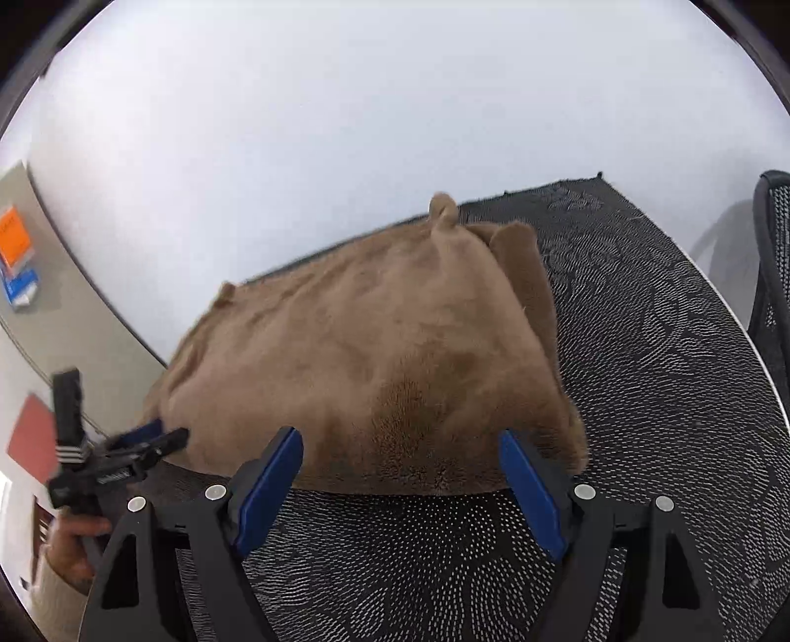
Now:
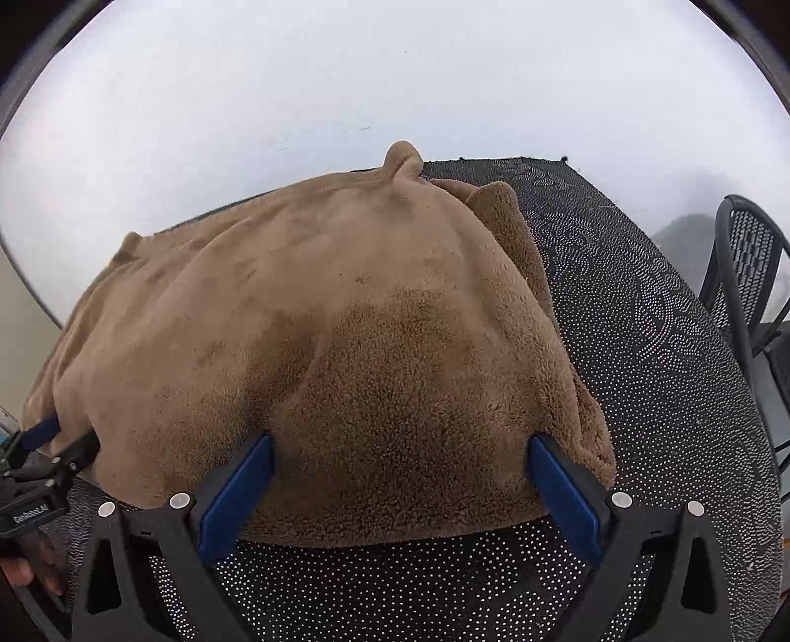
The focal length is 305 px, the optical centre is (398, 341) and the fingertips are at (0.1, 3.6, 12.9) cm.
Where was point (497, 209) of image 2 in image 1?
[511, 250]
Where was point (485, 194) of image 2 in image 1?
[503, 236]
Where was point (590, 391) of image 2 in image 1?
[581, 398]
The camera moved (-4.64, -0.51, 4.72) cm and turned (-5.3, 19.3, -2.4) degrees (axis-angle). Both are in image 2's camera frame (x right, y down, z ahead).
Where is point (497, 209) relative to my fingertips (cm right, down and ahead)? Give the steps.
In image 1: (511, 250)
Lens distortion: large, but it mostly cancels out here
Without the rotation = (511, 250) rotated by (5.3, -19.3, 2.4) degrees = (409, 228)
Shift in x = 409 - 497 = -88 px
Pixels from centre = 409 - 398 = 11 px
Depth = (focal length * move right - pixels from centre * move ahead) / shift = (305 * (-4.64) - 11 * 4.72) / (-88) = (-1415.2 - 51.92) / (-88) = -1467.12 / (-88) = 16.7 cm
Right of the camera: about 6.1 cm
Down from the camera: about -8.1 cm
Offset = (right, down, depth) - fingertips = (6.1, -8.1, 16.7) - (0.1, 3.6, 12.9) = (6.0, -11.7, 3.8) cm
Between the fingers? no
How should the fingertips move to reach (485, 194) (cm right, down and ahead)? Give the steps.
In image 1: (503, 236)
Lens distortion: large, but it mostly cancels out here
Without the rotation = (503, 236) rotated by (5.3, -19.3, 2.4) degrees = (403, 213)
Shift in x = 403 - 485 = -82 px
Pixels from centre = 403 - 398 = 5 px
Depth = (focal length * move right - pixels from centre * move ahead) / shift = (305 * (-4.64) - 5 * 4.72) / (-82) = (-1415.2 - 23.6) / (-82) = -1438.8 / (-82) = 17.5 cm
Right of the camera: about 5.6 cm
Down from the camera: about -9.5 cm
Offset = (right, down, depth) - fingertips = (5.6, -9.5, 17.5) - (0.1, 3.6, 12.9) = (5.5, -13.1, 4.6) cm
Between the fingers? no
